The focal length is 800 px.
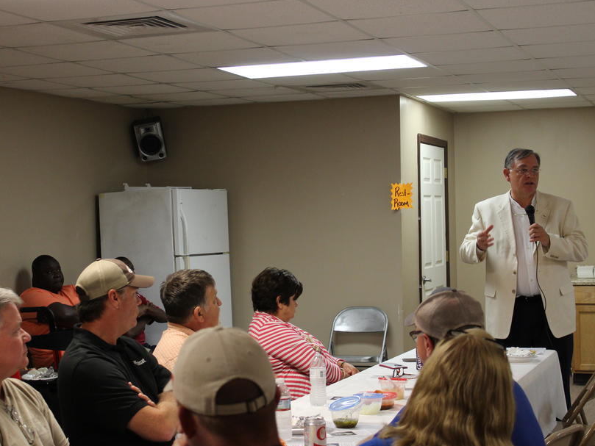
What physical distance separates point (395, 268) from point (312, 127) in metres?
1.52

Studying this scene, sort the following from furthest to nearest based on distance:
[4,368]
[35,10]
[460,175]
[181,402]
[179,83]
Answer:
[460,175]
[179,83]
[35,10]
[4,368]
[181,402]

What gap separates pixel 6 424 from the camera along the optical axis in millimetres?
2504

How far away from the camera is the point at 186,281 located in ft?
11.6

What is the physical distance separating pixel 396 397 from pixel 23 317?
3345 mm

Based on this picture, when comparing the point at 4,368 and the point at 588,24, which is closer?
the point at 4,368

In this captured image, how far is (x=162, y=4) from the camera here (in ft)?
12.3

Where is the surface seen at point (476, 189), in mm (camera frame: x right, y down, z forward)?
(1948, -367, 8767)

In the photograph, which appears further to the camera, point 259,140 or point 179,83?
point 259,140

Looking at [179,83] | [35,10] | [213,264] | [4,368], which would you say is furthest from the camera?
[213,264]

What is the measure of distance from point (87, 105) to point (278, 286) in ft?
12.1

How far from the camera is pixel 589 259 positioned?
842cm

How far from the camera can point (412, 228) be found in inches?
294

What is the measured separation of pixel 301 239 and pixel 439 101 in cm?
190

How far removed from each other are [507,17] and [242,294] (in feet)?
14.1

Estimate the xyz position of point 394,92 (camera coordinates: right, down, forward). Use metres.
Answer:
(0.84, -1.14, 7.00)

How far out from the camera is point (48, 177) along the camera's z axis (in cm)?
663

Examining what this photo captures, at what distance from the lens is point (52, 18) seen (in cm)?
397

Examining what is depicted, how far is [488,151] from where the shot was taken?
869cm

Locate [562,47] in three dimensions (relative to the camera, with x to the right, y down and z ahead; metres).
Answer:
(1.65, -1.09, 5.04)

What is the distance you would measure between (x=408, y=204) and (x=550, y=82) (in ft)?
5.11

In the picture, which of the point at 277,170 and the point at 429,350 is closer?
the point at 429,350

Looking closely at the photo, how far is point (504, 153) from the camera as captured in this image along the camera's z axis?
8.60 metres
